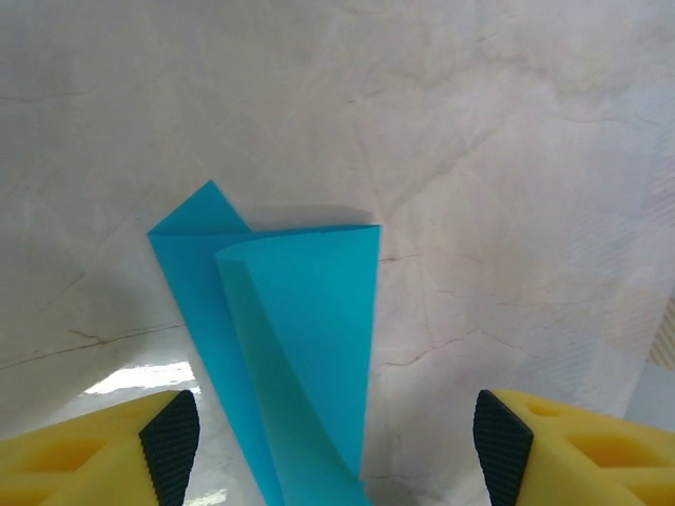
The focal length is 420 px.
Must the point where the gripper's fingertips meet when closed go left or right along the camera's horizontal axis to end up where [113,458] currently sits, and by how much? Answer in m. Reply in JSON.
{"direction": "left", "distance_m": 0.034}

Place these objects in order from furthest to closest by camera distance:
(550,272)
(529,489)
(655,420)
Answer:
(655,420), (550,272), (529,489)

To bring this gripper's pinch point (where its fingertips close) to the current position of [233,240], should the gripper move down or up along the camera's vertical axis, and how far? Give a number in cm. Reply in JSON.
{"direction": "up", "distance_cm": 3.9}

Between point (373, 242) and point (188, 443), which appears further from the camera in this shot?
point (373, 242)

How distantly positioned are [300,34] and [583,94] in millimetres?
171

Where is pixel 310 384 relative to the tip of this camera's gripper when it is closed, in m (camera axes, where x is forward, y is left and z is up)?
(0.047, 0.008, -0.009)

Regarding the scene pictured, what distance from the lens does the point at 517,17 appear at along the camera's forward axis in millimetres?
157

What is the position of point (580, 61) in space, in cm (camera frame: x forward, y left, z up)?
(19.6, -11.9, 9.2)

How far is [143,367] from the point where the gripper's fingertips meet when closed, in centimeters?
5.0

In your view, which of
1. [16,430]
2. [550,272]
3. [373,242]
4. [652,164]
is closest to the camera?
[16,430]

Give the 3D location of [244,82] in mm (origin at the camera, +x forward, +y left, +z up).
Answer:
(100, 21, 42)

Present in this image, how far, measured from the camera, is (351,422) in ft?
0.531

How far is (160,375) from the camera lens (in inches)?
4.27

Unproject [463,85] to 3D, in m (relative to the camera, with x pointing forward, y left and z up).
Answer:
(0.149, -0.048, 0.061)

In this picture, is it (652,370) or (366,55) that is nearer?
(366,55)

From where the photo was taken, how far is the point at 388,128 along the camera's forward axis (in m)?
0.133

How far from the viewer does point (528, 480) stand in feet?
0.227

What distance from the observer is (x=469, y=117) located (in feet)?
0.514

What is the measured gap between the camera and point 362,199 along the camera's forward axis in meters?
0.134

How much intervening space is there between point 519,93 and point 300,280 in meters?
0.125

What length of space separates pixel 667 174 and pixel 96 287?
0.406 m

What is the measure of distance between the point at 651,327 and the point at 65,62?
1.834ft

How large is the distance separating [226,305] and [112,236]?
0.035m

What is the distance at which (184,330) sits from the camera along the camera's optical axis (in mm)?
109

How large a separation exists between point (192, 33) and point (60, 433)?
0.083 m

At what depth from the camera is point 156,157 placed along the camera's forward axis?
93 mm
